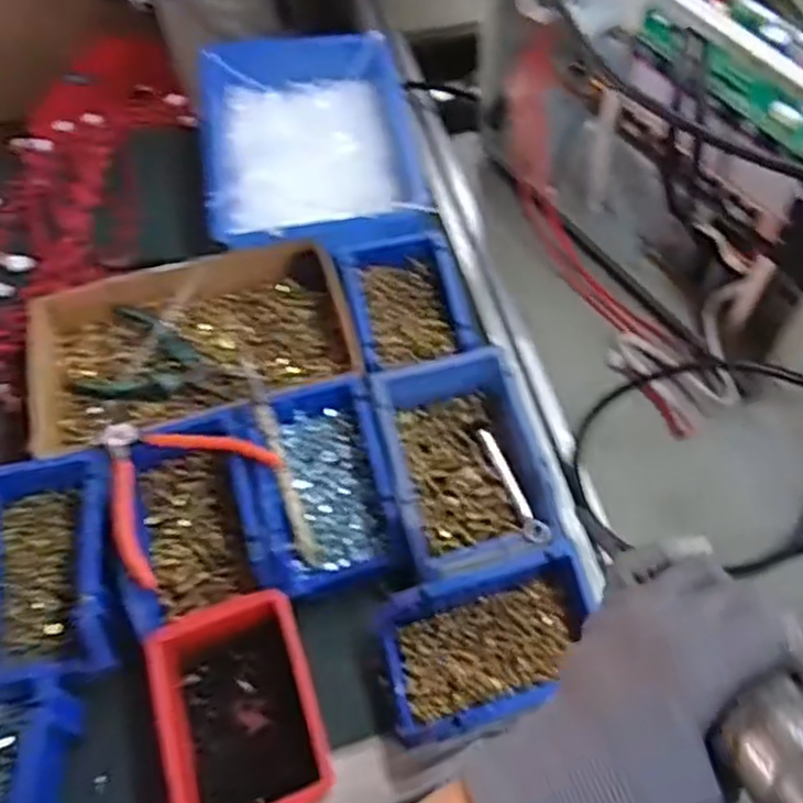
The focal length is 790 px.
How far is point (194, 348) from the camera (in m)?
0.692
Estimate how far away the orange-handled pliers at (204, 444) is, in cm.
60.8
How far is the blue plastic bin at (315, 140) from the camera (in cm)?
86.4
